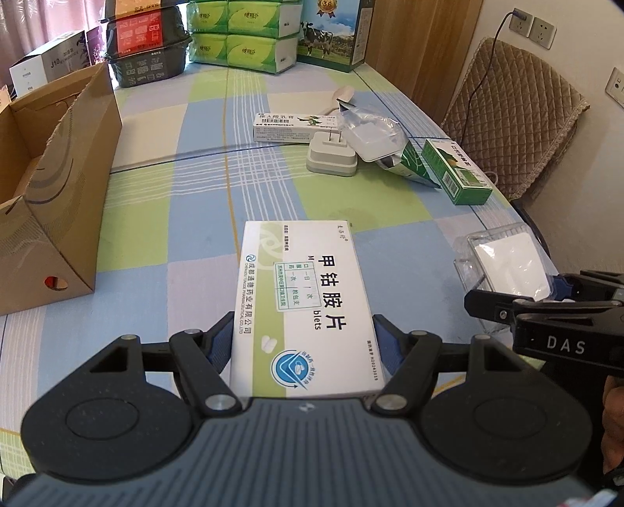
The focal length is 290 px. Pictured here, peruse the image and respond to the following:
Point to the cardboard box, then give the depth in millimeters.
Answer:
[58, 187], 170 millimeters

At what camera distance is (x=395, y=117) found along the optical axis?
46.6 cm

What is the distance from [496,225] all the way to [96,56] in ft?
2.66

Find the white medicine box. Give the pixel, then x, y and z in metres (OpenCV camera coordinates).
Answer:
(304,304), at (-0.003, 0.025, 0.143)

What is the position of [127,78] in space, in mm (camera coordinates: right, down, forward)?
(-404, -383, 463)

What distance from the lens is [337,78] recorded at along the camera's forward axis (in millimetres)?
547

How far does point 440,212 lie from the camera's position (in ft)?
1.08

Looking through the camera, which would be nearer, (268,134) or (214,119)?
(268,134)

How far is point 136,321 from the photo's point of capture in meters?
0.21

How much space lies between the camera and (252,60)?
513 millimetres

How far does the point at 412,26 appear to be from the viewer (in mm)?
640

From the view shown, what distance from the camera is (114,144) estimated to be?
0.34 metres

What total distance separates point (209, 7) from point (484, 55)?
79.0 centimetres

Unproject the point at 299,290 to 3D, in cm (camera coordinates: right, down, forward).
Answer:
(-0.7, 1.9, 14.9)

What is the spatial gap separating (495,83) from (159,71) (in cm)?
91.3

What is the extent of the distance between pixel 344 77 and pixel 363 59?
14.0 centimetres

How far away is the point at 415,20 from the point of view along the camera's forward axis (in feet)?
2.06

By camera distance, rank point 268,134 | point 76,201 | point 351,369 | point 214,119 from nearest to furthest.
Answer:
point 351,369 → point 76,201 → point 268,134 → point 214,119

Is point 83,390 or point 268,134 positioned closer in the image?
point 83,390
